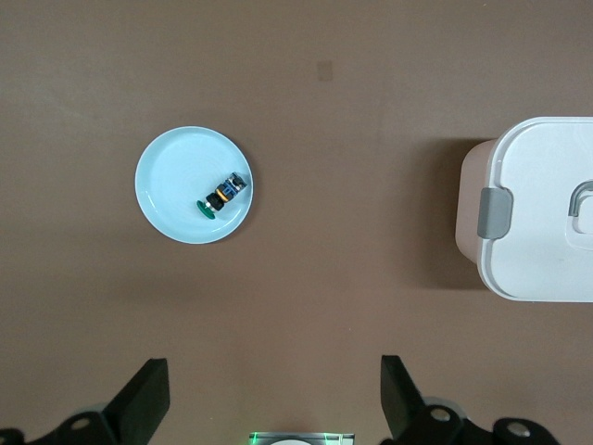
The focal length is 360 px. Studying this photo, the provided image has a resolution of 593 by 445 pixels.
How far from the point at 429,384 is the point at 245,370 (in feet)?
1.122

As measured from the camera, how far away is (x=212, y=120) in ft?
1.867

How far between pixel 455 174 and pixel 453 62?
176mm

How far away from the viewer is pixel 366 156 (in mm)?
585

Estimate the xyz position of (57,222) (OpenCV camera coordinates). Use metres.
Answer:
(-0.401, -0.007, 0.591)

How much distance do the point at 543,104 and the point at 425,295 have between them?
367 millimetres

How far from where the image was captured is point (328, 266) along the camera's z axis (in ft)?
2.025

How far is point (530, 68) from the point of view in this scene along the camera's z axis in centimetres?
56.6

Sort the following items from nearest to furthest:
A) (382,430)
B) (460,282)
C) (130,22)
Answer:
(130,22) → (460,282) → (382,430)

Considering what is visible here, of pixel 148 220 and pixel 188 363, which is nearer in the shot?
pixel 148 220

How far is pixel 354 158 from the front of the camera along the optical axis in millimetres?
585

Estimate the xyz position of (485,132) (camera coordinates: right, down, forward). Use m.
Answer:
(0.305, -0.154, 0.582)

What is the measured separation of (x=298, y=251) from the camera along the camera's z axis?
0.611 meters

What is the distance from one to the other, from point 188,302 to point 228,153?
26.6cm

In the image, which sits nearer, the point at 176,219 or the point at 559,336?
the point at 176,219

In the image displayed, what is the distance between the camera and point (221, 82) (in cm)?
55.9

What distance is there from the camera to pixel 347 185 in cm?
59.3

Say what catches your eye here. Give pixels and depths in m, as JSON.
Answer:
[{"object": "light blue plate", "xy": [170, 181], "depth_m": 0.584}, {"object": "closed white lidded box", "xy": [547, 204], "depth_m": 0.445}, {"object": "green cap", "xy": [222, 195], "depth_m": 0.553}]
